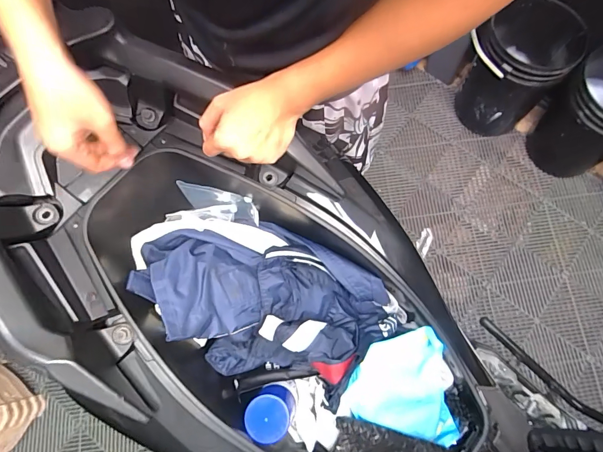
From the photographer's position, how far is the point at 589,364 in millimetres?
1138

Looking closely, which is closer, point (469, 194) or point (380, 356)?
point (380, 356)

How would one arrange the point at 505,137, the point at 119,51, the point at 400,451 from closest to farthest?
the point at 119,51 → the point at 400,451 → the point at 505,137

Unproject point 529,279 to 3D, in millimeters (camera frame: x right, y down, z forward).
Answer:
(808, 191, 1225)

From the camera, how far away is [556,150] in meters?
1.129

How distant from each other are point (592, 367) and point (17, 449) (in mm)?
1932

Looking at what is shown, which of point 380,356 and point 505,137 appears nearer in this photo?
point 380,356

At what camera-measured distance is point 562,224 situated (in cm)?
126.9

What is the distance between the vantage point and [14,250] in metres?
0.479

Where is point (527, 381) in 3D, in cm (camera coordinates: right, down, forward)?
(58.7, 40.4, 89.6)

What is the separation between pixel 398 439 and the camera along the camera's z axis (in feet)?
1.829

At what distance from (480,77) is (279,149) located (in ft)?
3.278

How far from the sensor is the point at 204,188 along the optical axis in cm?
56.5

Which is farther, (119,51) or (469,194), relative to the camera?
(469,194)

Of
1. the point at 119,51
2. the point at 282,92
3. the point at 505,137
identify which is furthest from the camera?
the point at 505,137

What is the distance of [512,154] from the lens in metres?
1.340

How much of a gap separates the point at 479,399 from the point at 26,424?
142.2 centimetres

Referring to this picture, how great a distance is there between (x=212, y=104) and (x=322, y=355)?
37.0cm

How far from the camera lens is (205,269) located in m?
0.542

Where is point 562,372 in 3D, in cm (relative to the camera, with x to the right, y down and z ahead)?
(85.4, 48.1, 112.1)

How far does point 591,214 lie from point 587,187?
0.103 m

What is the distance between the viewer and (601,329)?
1.155 m

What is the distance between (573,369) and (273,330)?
3.853 feet
